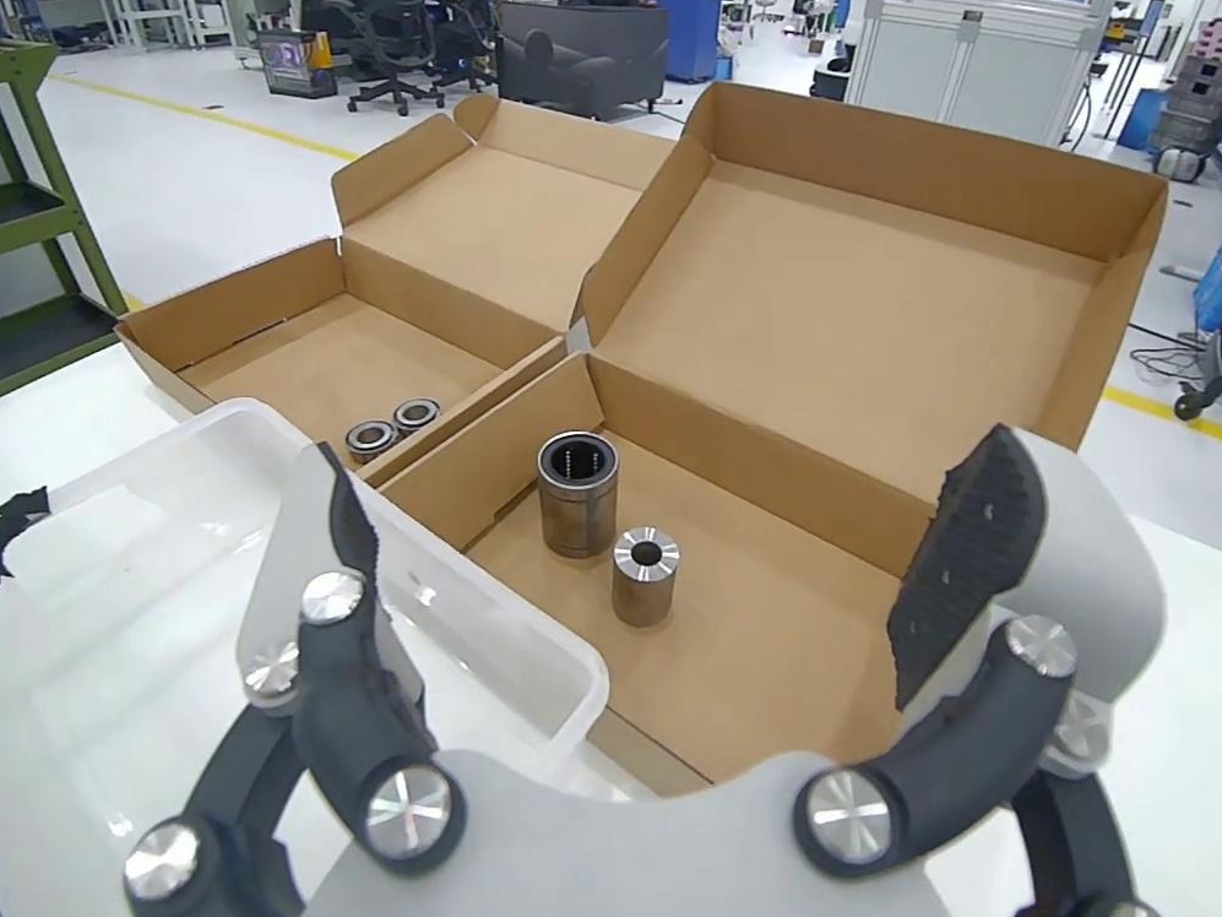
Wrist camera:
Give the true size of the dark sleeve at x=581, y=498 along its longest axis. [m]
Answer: Approximately 0.085 m.
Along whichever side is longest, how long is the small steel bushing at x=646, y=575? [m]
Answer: Approximately 0.063 m.
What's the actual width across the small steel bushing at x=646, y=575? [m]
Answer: Approximately 0.036 m.
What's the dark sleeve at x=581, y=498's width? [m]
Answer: Approximately 0.047 m.
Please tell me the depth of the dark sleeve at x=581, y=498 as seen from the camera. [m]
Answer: Approximately 0.356 m.
